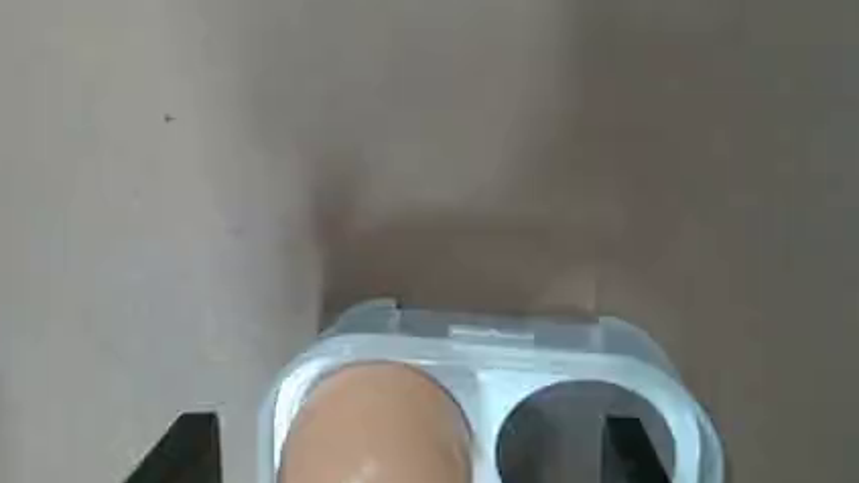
The brown egg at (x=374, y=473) is the target. Which way does the egg carton at (x=504, y=366) have to move in the image to reach it, right or left? Answer: Left
can you tell me if the egg carton at (x=504, y=366) is down or up from the brown egg in the picture? Answer: Up
